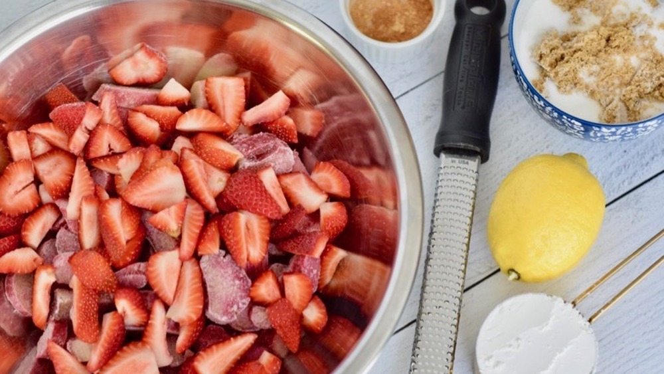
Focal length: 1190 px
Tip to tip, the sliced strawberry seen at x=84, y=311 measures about 4 centimetres.
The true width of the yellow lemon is 7 centimetres.
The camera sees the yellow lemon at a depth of 73 centimetres.
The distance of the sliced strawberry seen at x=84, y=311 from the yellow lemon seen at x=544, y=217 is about 28 centimetres.
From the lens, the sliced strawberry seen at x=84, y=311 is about 67 centimetres away.
